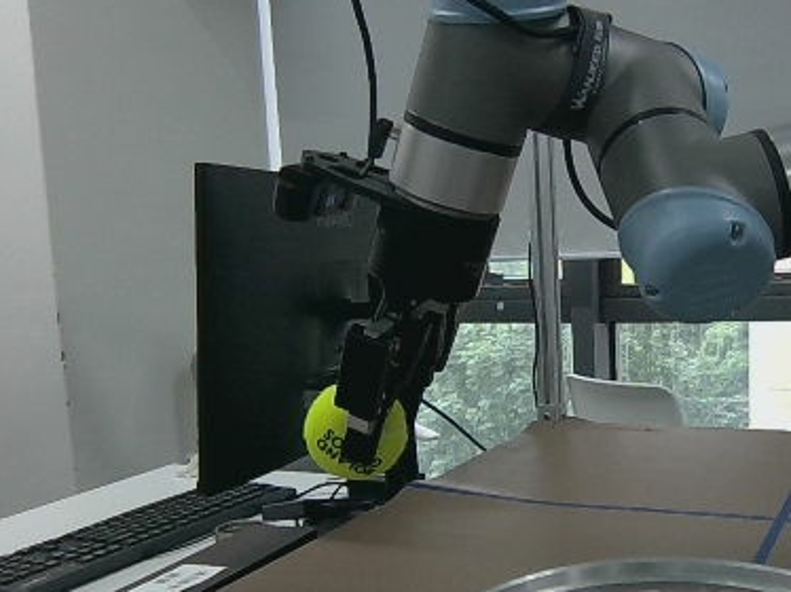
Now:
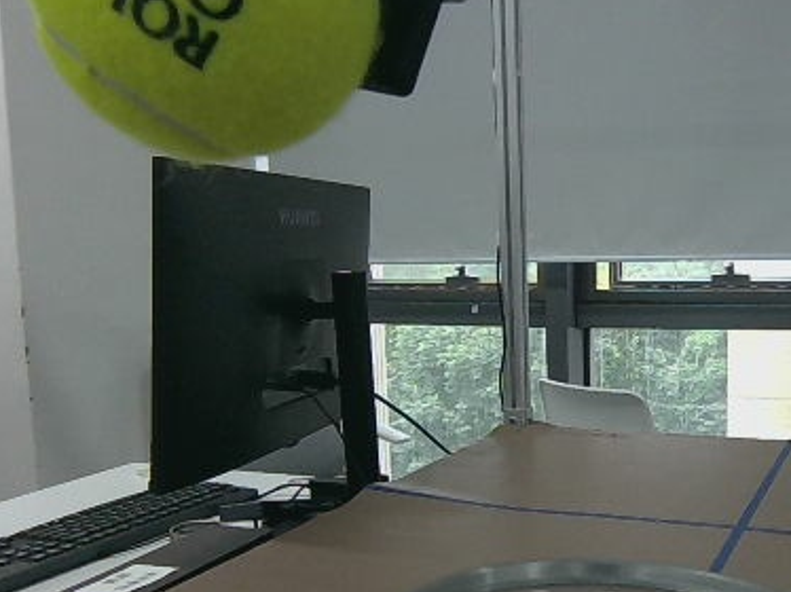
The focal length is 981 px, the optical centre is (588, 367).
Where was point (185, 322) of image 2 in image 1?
[228, 325]
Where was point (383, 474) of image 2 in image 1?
[421, 472]
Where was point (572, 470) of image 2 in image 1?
[609, 464]
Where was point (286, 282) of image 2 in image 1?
[323, 283]
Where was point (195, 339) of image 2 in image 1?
[238, 341]
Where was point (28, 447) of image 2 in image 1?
[66, 450]
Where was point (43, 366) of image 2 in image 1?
[78, 371]
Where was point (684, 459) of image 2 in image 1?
[719, 452]
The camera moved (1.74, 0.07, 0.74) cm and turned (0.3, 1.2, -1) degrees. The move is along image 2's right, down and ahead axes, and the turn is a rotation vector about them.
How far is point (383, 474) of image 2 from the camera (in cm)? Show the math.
Same point in image 1: (421, 472)
Lens distortion: small
Without the rotation = (421, 472) rotated by (-0.3, -1.2, 1) degrees = (398, 474)
Disparity in x = 398 - 383 = 15 px
Pixels from centre = 398 - 588 = -190 px
Depth = (focal length × move right - pixels from centre × move ahead) / disparity = (981 × 1.74 - (-190) × 0.74) / 15 = (1706.94 - (-140.6)) / 15 = 1847.54 / 15 = 123.2 cm
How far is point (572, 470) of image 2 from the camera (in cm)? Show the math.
Same point in image 1: (609, 464)
Lens distortion: small
Without the rotation = (609, 464) rotated by (-0.3, -1.2, 1) degrees = (587, 469)
Disparity in x = 587 - 572 = 15 px
Pixels from centre = 587 - 588 = -1 px
Depth = (focal length × move right - pixels from centre × move ahead) / disparity = (981 × 1.74 - (-1) × 0.74) / 15 = (1706.94 - (-0.74)) / 15 = 1707.68 / 15 = 113.8 cm
